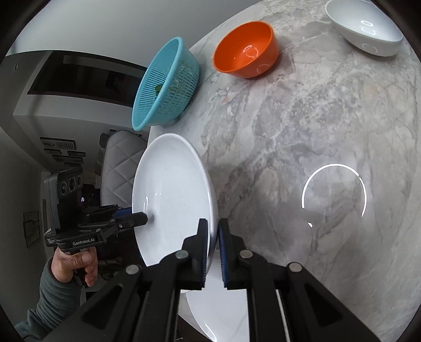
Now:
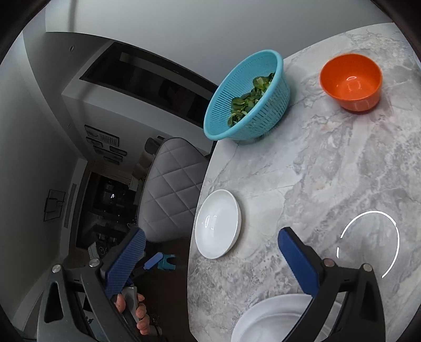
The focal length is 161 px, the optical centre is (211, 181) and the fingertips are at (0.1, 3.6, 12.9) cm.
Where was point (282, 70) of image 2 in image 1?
[187, 55]
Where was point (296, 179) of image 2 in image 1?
[203, 150]
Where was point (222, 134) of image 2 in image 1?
[141, 124]
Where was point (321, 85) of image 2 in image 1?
[212, 63]
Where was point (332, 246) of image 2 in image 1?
[237, 205]
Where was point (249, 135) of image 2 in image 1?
[165, 119]
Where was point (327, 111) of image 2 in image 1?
[228, 83]
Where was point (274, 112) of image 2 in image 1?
[180, 95]
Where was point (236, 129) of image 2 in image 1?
[148, 118]
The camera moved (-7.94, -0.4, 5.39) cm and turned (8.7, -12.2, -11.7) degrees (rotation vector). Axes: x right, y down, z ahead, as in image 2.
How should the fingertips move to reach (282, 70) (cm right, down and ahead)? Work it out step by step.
In image 1: (187, 55)
Lens distortion: too large to triangulate
Estimated depth: about 20.5 cm
Right of the camera: about 12.1 cm
Down from the camera: about -18.7 cm
From the fingertips = (right, down, depth) - fingertips = (12.1, -18.7, 20.5) - (0.1, 3.6, 12.9) = (12.0, -22.3, 7.6) cm
Between the fingers? no
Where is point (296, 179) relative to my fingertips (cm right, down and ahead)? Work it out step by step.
In image 1: (203, 150)
Lens distortion: too large to triangulate
Estimated depth: about 22.6 cm
Right of the camera: about 13.2 cm
Down from the camera: about -0.3 cm
From the fingertips = (right, down, depth) - fingertips = (13.2, -0.3, 22.6) - (0.1, 3.6, 12.9) = (13.1, -3.9, 9.7) cm
Between the fingers? no
